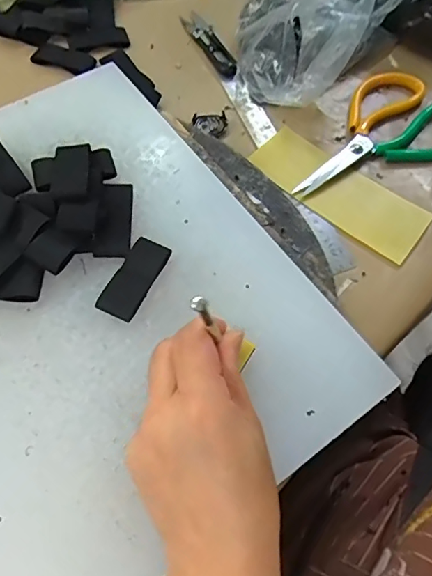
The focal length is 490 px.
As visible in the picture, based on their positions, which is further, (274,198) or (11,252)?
(274,198)

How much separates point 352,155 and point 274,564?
0.342 m

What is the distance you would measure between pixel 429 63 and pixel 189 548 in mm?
528

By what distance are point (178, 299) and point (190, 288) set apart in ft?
0.040

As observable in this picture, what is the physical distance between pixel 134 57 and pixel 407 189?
29.8 centimetres

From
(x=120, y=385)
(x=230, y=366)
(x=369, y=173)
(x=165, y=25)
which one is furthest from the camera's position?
(x=165, y=25)

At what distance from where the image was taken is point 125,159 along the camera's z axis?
0.390 meters

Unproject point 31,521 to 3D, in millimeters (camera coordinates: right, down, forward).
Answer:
(-99, 126, 266)

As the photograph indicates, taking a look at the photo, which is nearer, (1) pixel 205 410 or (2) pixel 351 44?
(1) pixel 205 410

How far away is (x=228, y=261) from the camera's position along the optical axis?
0.348 meters

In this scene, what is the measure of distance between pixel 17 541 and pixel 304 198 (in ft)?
1.052

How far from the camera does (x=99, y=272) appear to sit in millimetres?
338

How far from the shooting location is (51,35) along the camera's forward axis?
1.655 ft

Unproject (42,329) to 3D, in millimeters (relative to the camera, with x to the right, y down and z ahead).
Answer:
(-112, 27, 317)

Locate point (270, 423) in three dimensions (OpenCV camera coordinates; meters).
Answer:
(0.033, 0.082, 0.300)

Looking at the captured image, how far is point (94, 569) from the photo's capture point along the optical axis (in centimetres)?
25.8

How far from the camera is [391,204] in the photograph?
16.75 inches

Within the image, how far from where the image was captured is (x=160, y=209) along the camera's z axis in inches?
14.46

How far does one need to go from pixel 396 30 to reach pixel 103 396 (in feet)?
1.586

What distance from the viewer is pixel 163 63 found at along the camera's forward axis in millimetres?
500

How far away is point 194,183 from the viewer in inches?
14.93

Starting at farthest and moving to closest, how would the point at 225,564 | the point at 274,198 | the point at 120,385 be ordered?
the point at 274,198, the point at 120,385, the point at 225,564

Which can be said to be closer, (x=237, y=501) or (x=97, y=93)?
(x=237, y=501)
